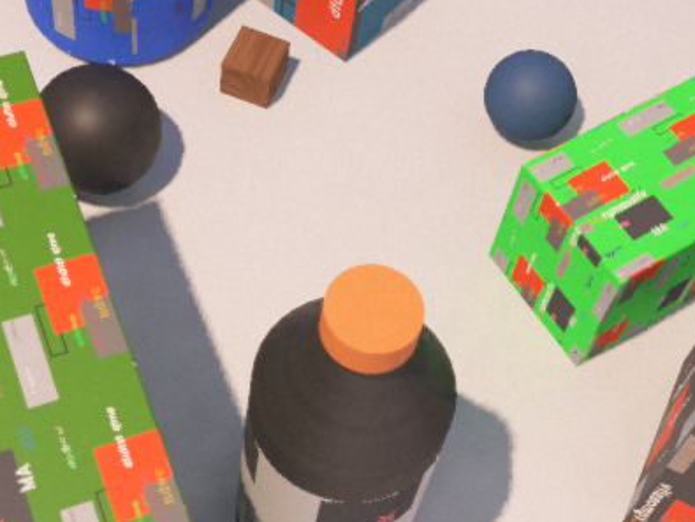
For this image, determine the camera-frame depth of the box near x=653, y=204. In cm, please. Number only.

57.0

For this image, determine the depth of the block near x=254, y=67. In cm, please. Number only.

64.8

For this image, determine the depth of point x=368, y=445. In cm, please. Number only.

44.1

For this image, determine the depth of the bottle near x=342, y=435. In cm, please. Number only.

43.9

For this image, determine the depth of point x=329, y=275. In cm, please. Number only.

62.2

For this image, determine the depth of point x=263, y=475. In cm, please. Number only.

47.8

